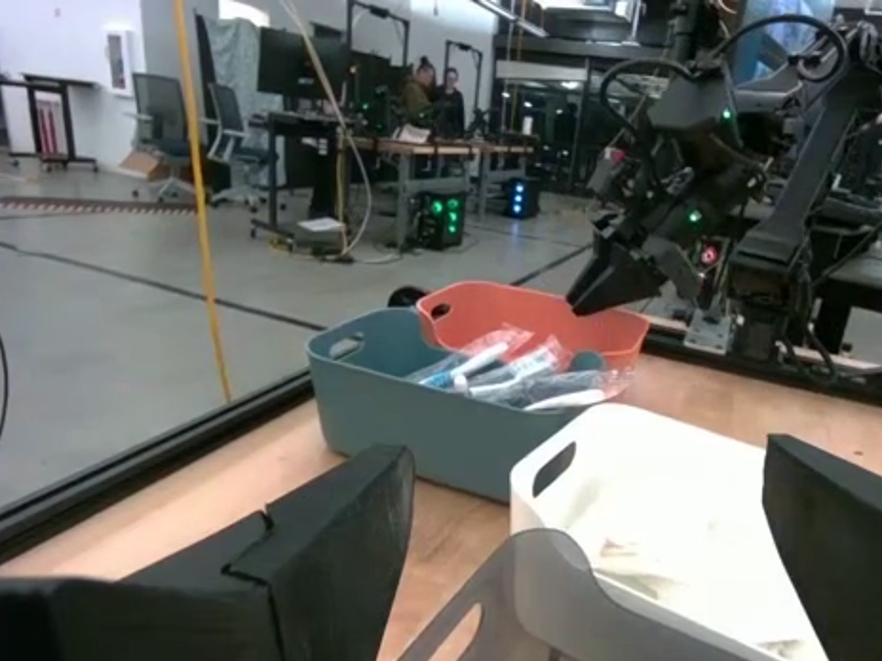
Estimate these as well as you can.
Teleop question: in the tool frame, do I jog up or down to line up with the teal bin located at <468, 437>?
down
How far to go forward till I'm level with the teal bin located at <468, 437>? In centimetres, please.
25.3
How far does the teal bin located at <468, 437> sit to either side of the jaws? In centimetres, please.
5.0 left
